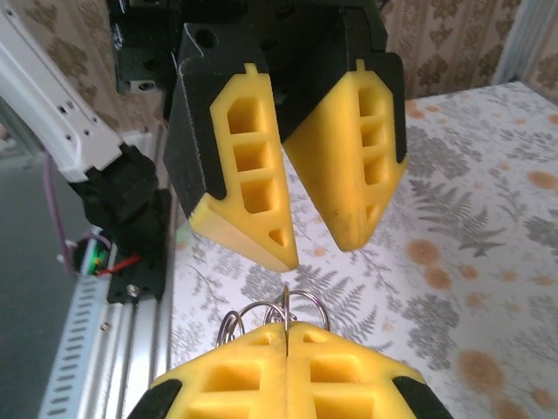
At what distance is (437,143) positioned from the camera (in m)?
0.58

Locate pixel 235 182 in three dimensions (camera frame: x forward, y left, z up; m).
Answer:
(0.094, 0.013, 0.007)

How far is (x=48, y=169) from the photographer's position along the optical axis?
1.196 feet

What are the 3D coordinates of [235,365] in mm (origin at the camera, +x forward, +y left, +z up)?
(71, 10, -33)

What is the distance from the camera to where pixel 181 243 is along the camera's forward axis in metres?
0.48

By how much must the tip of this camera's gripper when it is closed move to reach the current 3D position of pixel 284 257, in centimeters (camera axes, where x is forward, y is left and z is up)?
(1.2, 0.0, 2.1)

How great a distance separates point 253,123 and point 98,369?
38.5 cm

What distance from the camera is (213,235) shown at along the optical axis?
0.11 metres

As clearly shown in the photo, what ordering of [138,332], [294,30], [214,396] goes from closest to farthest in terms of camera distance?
[214,396], [294,30], [138,332]

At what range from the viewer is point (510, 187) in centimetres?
49.6

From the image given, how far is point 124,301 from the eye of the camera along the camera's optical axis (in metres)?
0.42

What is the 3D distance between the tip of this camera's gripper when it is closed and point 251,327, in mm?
310

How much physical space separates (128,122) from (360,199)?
693 mm

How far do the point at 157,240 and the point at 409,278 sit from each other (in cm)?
33.1

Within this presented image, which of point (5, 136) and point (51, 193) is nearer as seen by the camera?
point (51, 193)

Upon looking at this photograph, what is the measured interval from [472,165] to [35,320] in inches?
25.78

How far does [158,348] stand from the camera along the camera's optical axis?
0.38 meters

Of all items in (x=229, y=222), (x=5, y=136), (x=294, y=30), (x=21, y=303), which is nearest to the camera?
(x=229, y=222)

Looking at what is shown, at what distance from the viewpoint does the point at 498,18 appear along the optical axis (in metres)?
0.68

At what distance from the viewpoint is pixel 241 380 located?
0.239 feet

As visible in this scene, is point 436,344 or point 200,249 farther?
point 200,249

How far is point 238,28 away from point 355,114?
0.05 m

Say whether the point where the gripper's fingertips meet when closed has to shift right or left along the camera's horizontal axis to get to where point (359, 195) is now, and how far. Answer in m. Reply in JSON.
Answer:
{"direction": "right", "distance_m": 0.026}

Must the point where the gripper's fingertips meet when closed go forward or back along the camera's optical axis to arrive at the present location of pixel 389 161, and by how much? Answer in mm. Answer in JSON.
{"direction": "forward", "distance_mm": 30}

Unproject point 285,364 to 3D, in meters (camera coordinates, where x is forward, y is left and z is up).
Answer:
(0.068, -0.001, -0.031)

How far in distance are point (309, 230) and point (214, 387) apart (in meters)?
0.41

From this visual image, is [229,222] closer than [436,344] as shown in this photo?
Yes
